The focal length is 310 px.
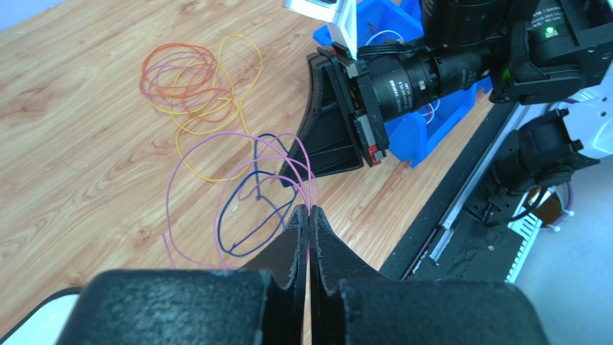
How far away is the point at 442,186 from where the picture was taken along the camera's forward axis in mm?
514

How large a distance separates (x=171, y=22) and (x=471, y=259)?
643 millimetres

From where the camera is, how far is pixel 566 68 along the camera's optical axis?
230 mm

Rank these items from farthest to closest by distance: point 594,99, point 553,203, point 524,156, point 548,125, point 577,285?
point 553,203
point 577,285
point 524,156
point 548,125
point 594,99

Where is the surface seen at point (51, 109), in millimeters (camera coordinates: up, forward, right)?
(100, 466, -394)

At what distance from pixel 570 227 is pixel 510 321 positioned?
0.624 m

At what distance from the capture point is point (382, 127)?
25.1cm

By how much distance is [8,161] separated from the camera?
1.405 feet

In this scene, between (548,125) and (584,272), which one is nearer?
(548,125)

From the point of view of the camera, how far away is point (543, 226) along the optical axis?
1.630 feet

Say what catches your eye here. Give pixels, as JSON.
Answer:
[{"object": "pink cable", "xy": [309, 187]}]

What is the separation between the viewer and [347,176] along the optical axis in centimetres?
49.0

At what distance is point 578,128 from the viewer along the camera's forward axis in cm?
37.4

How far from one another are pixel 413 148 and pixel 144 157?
0.400 m

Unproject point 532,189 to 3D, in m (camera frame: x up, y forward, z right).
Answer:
(-0.023, 0.521, 0.376)

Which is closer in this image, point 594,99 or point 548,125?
point 594,99

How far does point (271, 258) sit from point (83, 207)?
44.8 cm

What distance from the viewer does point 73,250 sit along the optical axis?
39.6cm
